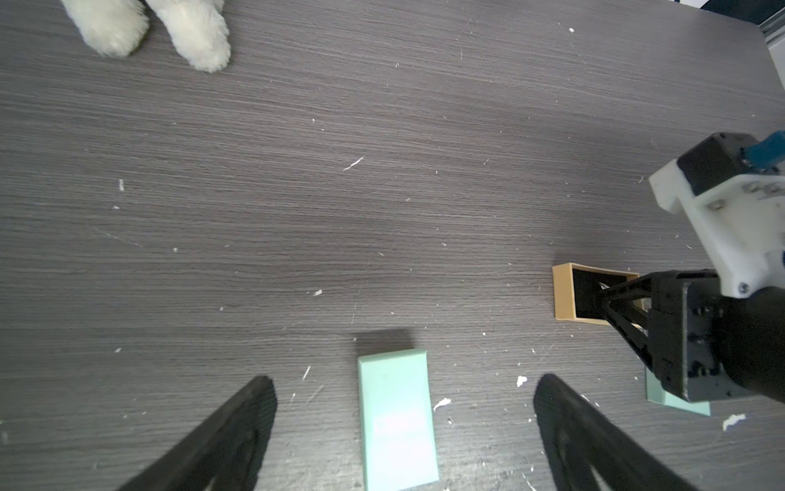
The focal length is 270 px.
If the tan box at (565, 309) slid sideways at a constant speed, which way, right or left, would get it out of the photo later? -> Left.
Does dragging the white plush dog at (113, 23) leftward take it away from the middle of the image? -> Yes.
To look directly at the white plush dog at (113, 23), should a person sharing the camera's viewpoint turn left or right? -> Left.
